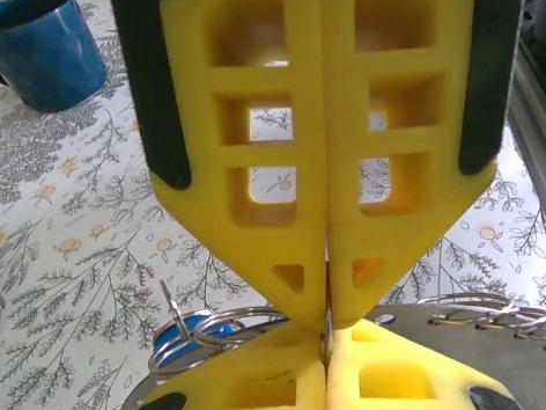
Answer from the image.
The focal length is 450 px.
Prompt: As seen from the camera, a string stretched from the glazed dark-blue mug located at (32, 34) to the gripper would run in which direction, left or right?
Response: right

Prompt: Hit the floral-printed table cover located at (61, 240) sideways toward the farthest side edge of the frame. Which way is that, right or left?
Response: right

